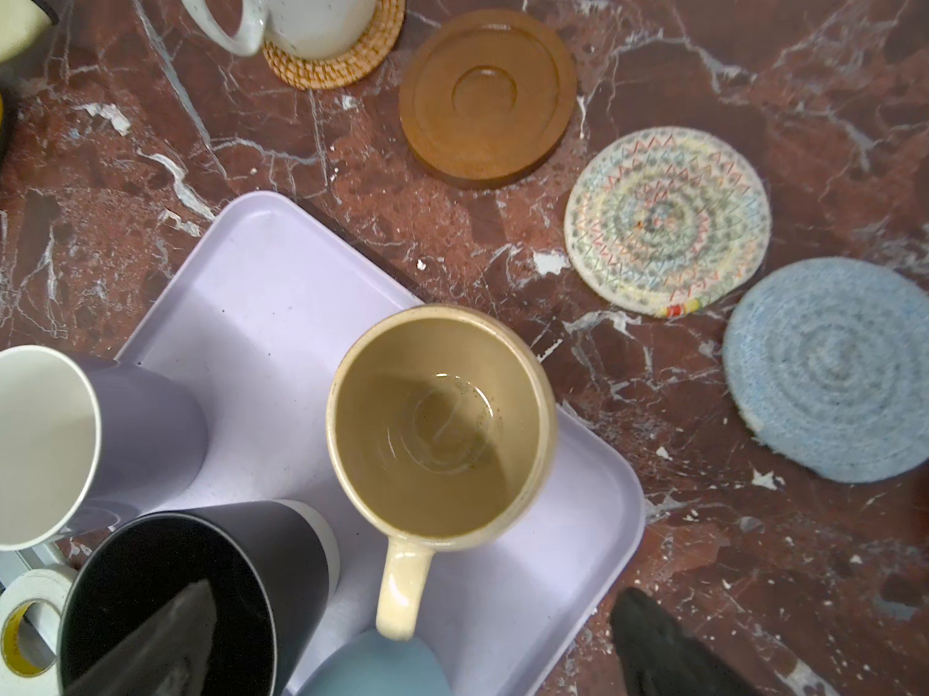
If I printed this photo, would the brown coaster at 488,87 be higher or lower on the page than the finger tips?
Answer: Higher.
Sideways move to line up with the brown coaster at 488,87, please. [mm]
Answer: Right 50 mm.
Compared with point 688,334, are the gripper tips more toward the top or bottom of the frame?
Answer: Bottom.
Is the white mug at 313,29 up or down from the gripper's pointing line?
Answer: Up.
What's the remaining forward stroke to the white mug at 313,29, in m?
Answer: 0.250 m.
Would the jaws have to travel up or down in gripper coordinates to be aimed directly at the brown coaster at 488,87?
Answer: Up.
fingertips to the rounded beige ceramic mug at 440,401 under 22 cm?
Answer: Yep.
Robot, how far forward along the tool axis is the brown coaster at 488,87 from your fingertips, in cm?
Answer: 24.8 cm.
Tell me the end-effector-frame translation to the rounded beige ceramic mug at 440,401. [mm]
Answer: Right 17 mm, down 31 mm, forward 138 mm.
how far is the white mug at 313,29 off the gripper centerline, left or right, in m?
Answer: Left 0.060 m.
